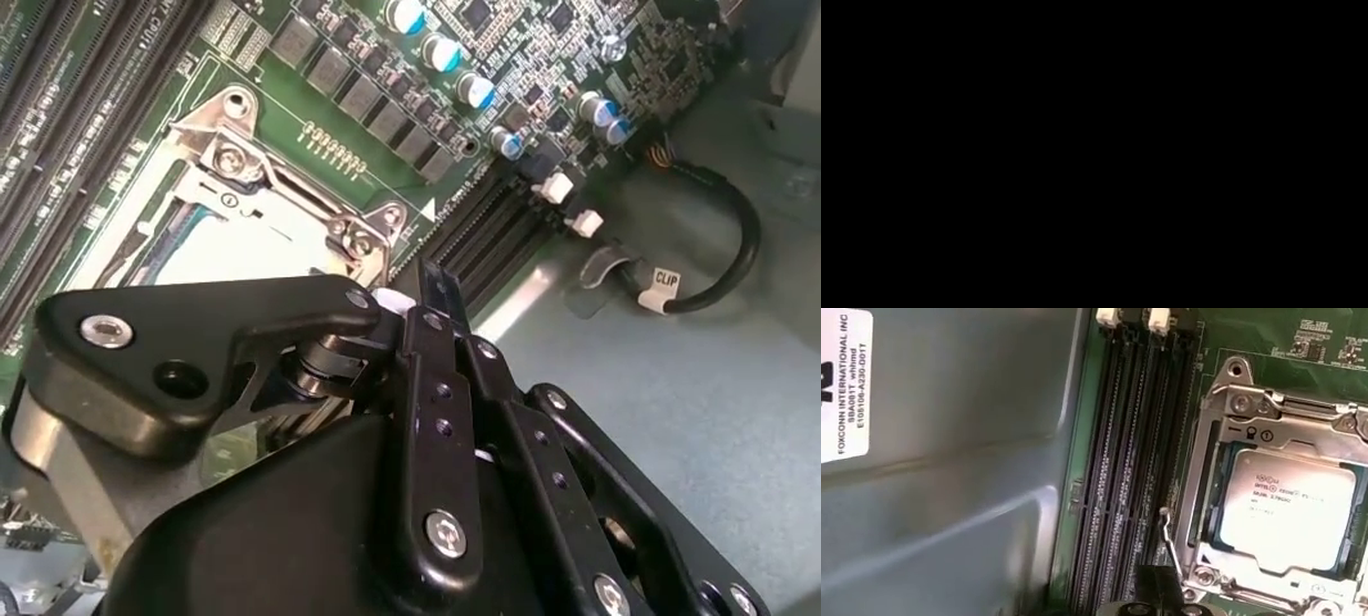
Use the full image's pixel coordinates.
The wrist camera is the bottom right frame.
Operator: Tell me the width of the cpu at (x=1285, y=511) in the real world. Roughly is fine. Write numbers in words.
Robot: Four centimetres
